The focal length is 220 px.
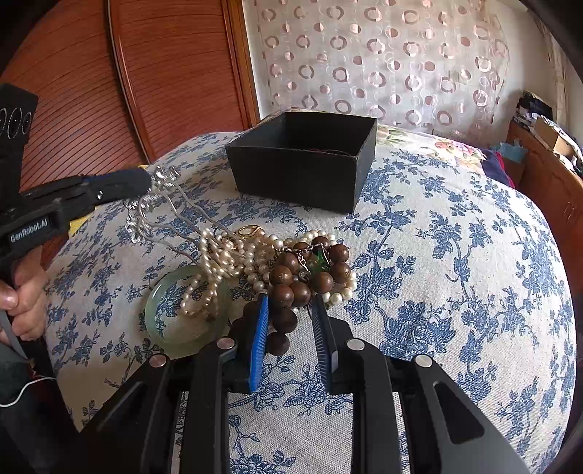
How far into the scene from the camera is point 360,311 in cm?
13.3

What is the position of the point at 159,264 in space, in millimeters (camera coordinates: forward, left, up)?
(180, 120, -17)

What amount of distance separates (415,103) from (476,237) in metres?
1.95

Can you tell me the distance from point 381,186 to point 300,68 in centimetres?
209.6

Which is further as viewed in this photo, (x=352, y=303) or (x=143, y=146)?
(x=143, y=146)

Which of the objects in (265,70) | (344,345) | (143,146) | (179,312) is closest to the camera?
(344,345)

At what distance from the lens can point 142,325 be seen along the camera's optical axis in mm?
139

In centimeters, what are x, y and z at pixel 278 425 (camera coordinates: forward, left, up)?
(9.1, 0.6, -9.5)

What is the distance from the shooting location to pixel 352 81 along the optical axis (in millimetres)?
1521

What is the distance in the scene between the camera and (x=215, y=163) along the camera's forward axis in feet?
1.01

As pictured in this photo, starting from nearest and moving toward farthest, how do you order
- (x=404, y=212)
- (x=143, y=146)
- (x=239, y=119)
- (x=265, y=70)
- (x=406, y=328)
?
(x=406, y=328) < (x=404, y=212) < (x=143, y=146) < (x=239, y=119) < (x=265, y=70)

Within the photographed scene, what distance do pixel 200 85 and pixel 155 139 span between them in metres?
0.38

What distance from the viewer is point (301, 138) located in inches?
10.79

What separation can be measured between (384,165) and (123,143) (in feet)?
3.08

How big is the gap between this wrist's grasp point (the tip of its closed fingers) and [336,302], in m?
0.03

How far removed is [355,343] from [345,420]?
5.7 centimetres

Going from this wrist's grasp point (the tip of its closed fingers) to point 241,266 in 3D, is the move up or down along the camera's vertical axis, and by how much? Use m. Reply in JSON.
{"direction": "up", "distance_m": 0.022}

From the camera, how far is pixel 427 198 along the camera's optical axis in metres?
0.20

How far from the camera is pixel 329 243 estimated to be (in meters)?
0.15

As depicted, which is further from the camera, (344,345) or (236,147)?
(236,147)

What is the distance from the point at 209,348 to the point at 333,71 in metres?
2.18

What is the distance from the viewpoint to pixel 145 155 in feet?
2.48

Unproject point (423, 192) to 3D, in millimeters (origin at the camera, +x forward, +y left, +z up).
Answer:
(208, -144, 58)

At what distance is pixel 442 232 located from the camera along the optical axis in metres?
0.17

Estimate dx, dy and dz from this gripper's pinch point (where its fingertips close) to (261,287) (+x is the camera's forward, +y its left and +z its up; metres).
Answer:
(0.019, 0.021, 0.009)

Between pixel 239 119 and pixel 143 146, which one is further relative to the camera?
pixel 239 119

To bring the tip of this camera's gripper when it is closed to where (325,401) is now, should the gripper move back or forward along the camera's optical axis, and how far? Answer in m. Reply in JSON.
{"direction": "back", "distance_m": 0.031}
